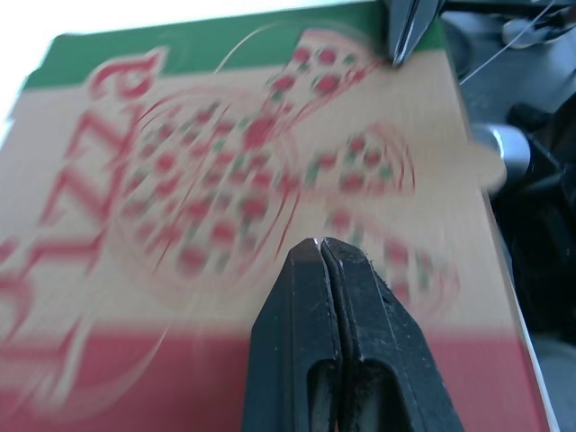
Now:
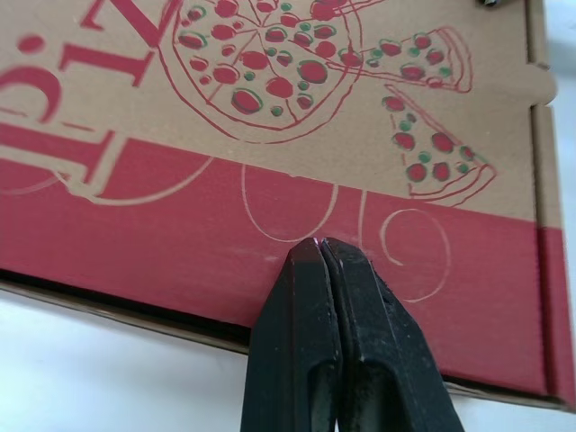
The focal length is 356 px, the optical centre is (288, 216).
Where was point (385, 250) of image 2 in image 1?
hidden
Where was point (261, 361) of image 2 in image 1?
on the gripper
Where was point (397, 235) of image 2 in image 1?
hidden
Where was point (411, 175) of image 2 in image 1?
hidden
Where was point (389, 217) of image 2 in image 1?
hidden
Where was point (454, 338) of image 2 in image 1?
out of view
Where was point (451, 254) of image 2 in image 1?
hidden
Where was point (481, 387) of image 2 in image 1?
out of view
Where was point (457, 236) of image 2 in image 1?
hidden
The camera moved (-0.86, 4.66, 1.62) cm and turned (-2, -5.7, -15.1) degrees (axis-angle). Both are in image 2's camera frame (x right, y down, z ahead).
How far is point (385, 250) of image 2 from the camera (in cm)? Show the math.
In image 1: hidden, so can't triangulate
Depth ≈ 10.3 cm
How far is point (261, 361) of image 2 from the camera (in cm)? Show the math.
In image 1: it moves with the camera, so can't triangulate
Depth ≈ 6.2 cm
